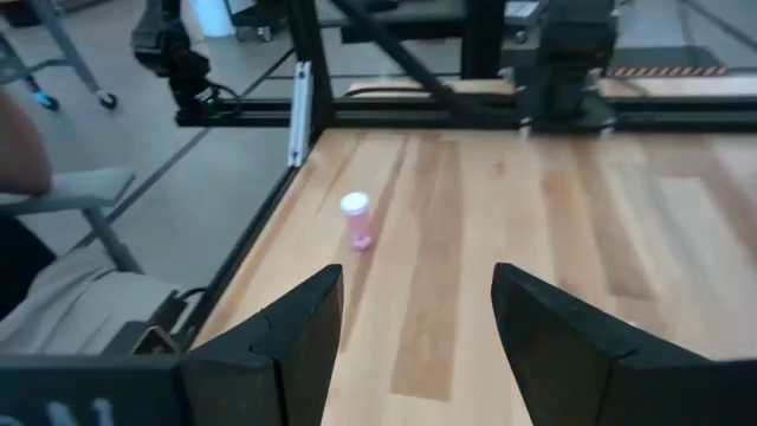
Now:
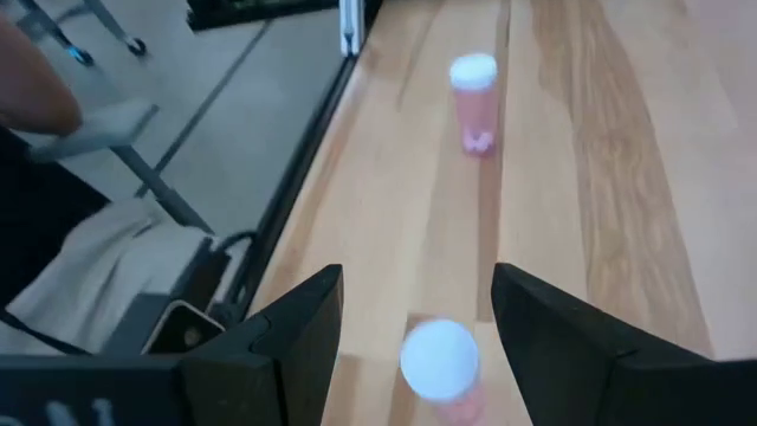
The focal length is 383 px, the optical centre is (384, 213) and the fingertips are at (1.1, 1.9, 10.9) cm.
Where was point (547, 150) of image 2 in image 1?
[401, 251]
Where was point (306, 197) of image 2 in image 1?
[246, 266]
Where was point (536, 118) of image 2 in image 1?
[400, 230]
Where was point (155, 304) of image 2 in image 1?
[136, 328]
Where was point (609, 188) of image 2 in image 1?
[429, 278]
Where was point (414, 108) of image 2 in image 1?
[329, 213]
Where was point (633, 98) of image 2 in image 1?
[458, 224]
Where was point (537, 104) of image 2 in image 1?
[403, 221]
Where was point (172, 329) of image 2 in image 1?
[146, 346]
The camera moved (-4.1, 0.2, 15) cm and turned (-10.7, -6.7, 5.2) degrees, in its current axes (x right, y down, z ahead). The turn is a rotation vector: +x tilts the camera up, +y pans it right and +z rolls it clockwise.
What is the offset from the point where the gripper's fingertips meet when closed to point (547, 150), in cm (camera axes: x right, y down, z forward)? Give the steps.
Match in image 1: (401, 251)
Lens distortion: small
With the camera's turn undone = (401, 251) rotated by (10.7, 6.7, -5.2) degrees = (447, 176)
Shift in x = 447 − 547 = -100 px
Pixels from centre = 447 − 384 = 63 px
Depth = (focal length × move right − pixels from centre × move ahead) ÷ shift = (383 × (-4.1) − 63 × 15) ÷ (-100) = (-1570.3 − 945) ÷ (-100) = -2515.3 ÷ (-100) = 25.2 cm
Right of the camera = (x − centre x) × depth ÷ focal length = (547 − 384) × 25.2 ÷ 383 = 10.7 cm
Down from the camera = (y − centre y) × depth ÷ focal length = (150 − 213) × 25.2 ÷ 383 = -4.1 cm
From the fingertips = (right, down, depth) − fingertips = (10.7, -4.1, 25.2) − (1.1, 1.9, 10.9) = (9.6, -6.0, 14.3) cm
If I closed now, would that point be between the fingertips? no
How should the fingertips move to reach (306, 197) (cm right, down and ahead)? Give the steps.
Match in image 1: (246, 266)
Lens distortion: small
With the camera's turn undone = (246, 266) rotated by (10.7, 6.7, -5.2) degrees = (298, 203)
Shift in x = 298 − 306 = -8 px, too small to triangulate
Estimated depth ≈ 28.2 cm
Right of the camera = (x − centre x) × depth ÷ focal length = (306 − 384) × 28.2 ÷ 383 = -5.7 cm
Down from the camera = (y − centre y) × depth ÷ focal length = (197 − 213) × 28.2 ÷ 383 = -1.2 cm
From the fingertips = (right, down, depth) − fingertips = (-5.7, -1.2, 28.2) − (1.1, 1.9, 10.9) = (-6.8, -3.1, 17.3) cm
If I closed now, would that point be between the fingertips? no
